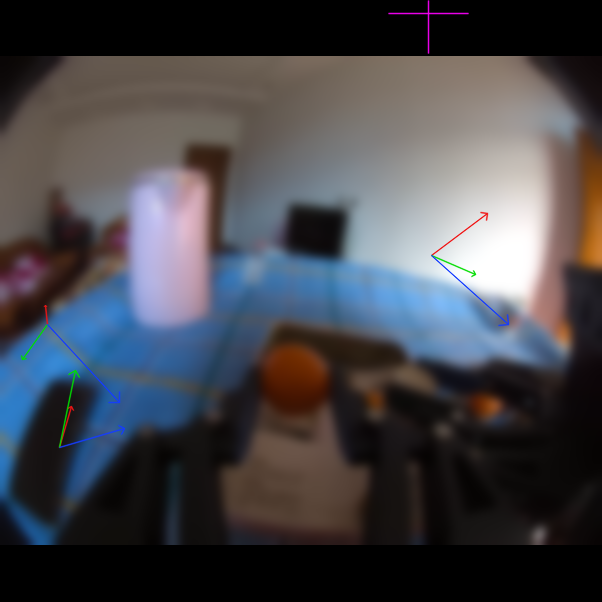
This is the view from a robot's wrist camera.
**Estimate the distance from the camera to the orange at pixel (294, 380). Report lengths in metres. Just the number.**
0.10

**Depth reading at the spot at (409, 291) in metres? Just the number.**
0.47

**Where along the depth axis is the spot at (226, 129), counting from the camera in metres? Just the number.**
3.14

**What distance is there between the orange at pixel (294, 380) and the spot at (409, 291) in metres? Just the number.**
0.46

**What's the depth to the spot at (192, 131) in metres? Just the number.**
2.82

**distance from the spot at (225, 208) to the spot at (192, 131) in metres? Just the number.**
1.74

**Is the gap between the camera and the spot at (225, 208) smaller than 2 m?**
No.

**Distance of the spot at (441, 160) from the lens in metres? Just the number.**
0.97

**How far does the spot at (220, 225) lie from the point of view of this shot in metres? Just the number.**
4.06

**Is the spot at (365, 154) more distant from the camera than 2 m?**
No.

